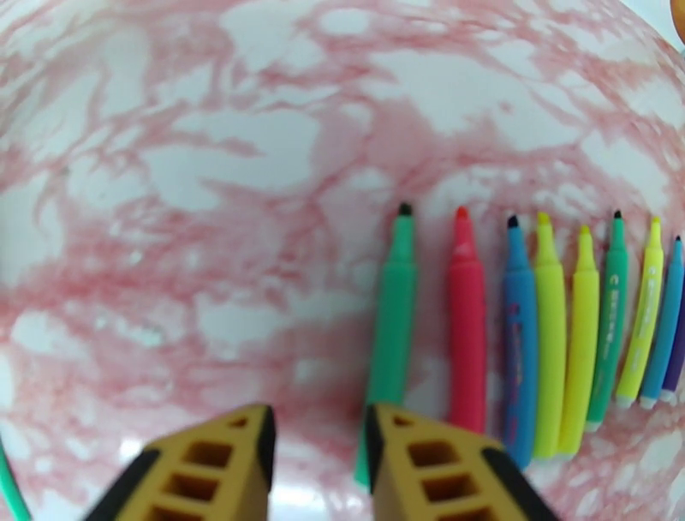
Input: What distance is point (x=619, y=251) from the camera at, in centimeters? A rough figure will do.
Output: 14
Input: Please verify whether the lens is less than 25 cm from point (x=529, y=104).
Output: yes
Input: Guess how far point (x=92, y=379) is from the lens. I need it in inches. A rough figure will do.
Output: 5
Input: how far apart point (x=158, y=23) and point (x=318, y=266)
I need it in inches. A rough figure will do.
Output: 7
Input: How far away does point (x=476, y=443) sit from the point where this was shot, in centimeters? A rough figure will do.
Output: 6
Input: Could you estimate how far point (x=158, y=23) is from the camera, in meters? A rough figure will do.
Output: 0.18
